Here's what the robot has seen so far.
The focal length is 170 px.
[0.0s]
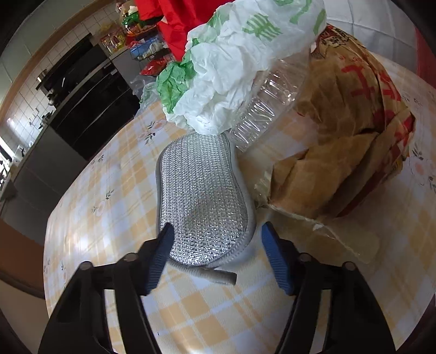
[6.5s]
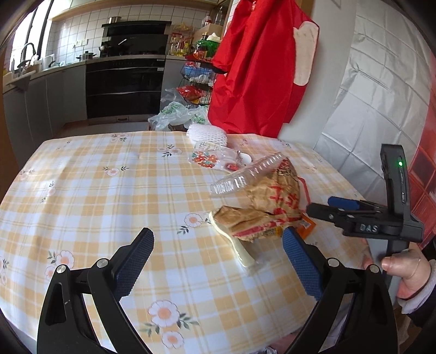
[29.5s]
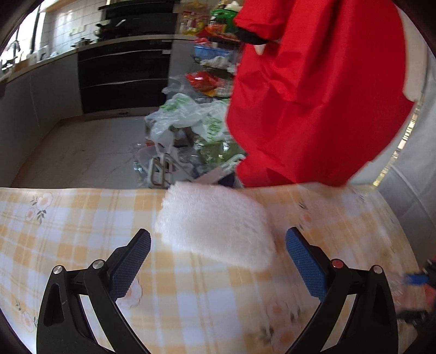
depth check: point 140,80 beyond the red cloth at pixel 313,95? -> Yes.
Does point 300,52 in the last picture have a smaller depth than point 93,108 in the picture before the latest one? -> Yes.
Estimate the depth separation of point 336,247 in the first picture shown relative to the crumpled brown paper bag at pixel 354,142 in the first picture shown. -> 2.4 cm.
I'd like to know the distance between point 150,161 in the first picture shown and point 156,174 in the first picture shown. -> 6.3 cm.
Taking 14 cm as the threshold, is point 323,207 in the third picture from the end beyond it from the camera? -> No.
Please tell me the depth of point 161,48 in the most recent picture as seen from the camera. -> 100.7 cm.
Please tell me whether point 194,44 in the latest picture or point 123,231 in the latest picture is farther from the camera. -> Point 194,44 in the latest picture.
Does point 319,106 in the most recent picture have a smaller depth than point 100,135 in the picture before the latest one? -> Yes.
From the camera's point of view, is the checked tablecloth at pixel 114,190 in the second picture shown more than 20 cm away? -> Yes.
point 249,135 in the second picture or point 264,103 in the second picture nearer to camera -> Point 264,103 in the second picture.
